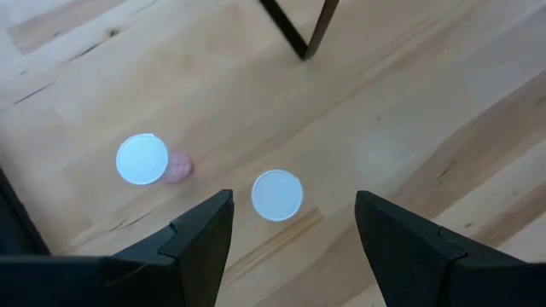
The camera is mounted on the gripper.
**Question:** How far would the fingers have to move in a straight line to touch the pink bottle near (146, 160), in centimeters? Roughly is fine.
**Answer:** 8 cm in a straight line.

